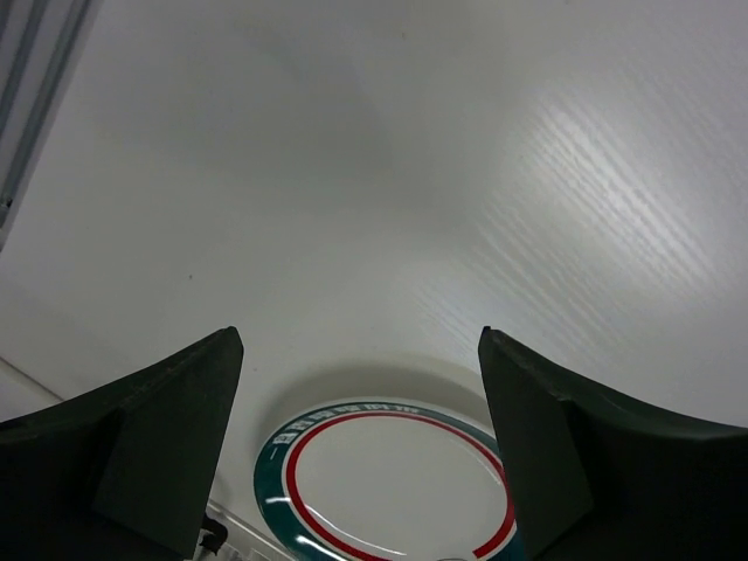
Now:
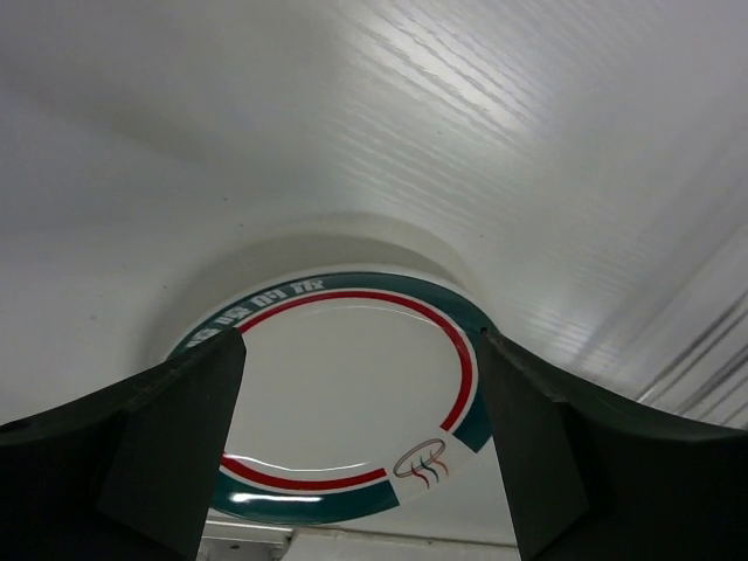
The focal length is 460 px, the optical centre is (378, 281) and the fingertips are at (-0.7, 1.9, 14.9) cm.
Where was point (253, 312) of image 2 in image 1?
[360, 410]
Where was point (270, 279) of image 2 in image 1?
[383, 397]
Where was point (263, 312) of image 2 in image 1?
[367, 412]
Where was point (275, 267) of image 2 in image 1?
[390, 389]
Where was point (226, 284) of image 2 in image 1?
[350, 386]
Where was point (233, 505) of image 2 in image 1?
[292, 543]
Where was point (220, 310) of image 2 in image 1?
[340, 403]
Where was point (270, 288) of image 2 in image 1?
[381, 402]
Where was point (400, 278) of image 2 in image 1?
[477, 430]
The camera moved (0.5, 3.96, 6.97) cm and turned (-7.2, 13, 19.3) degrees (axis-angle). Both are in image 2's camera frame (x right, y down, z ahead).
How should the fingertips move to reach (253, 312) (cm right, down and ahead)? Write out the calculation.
Match in image 1: (360, 410)
Lens distortion: small
Corrected for the turn = (360, 410) rotated by (7.2, -13, -19.3) degrees = (291, 369)
Shift in y = 369 - 312 = 57 px
Pixels from centre = 369 - 281 = 88 px
Depth = (focal length * move down - pixels from centre * move ahead) / shift = (460 * 3.96 - 88 * 6.97) / 57 = (1821.6 - 613.36) / 57 = 1208.24 / 57 = 21.2 cm
Right of the camera = (x - centre x) * depth / focal length = (253 - 378) * 21.2 / 460 = -5.8 cm
Down from the camera = (y - centre y) * depth / focal length = (312 - 281) * 21.2 / 460 = 1.4 cm
From the fingertips = (right, down, depth) - fingertips = (-5.8, 1.4, 21.2) - (-0.7, 1.9, 14.9) = (-5.1, -0.5, 6.3) cm
If I closed now, would that point be between the fingertips? no
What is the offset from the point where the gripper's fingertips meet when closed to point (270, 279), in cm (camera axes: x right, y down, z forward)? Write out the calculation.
Match in image 1: (383, 397)
Lens distortion: small
Corrected for the turn = (383, 397) rotated by (7.2, -13, -19.3) degrees = (309, 349)
Shift in y = 349 - 279 = 70 px
Pixels from centre = 349 - 281 = 68 px
Depth = (focal length * move down - pixels from centre * move ahead) / shift = (460 * 3.96 - 68 * 6.97) / 70 = (1821.6 - 473.96) / 70 = 1347.64 / 70 = 19.3 cm
Right of the camera = (x - centre x) * depth / focal length = (270 - 378) * 19.3 / 460 = -4.5 cm
Down from the camera = (y - centre y) * depth / focal length = (279 - 281) * 19.3 / 460 = -0.1 cm
From the fingertips = (right, down, depth) - fingertips = (-4.5, -0.1, 19.3) - (-0.7, 1.9, 14.9) = (-3.8, -2.0, 4.4) cm
If I closed now, would that point be between the fingertips? no
